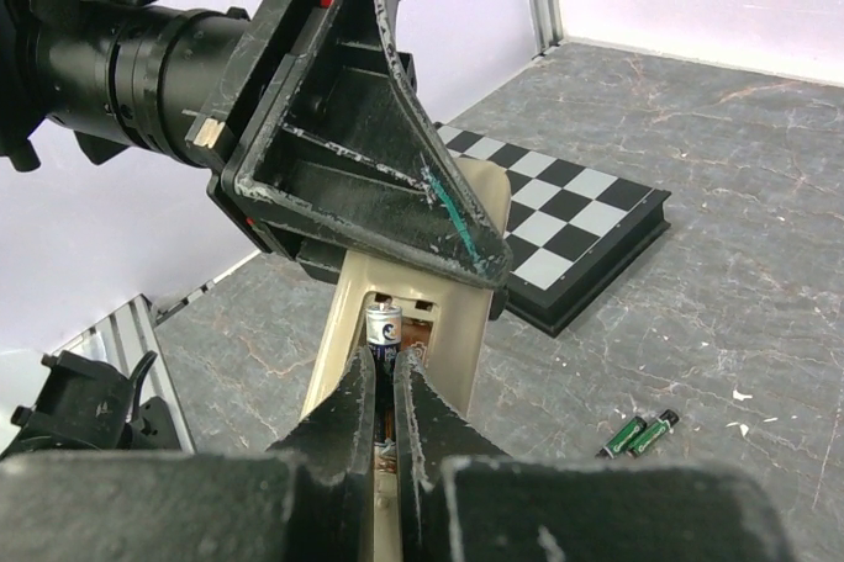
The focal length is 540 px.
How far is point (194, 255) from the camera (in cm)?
72.6
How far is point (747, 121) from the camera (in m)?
0.530
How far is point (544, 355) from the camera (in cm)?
43.2
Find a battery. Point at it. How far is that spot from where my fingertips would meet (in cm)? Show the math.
Where the fingertips would meet: at (387, 357), depth: about 15.0 cm
Battery: at (659, 428), depth: about 35.3 cm
Ahead = object depth - fingertip depth = 35.3 - 15.0 = 20.3 cm
Right of the fingertips: about 17.9 cm
Down from the fingertips: about 7.0 cm
Total distance = sqrt(ahead^2 + right^2 + down^2) = sqrt(20.3^2 + 17.9^2 + 7.0^2) = 28.0 cm
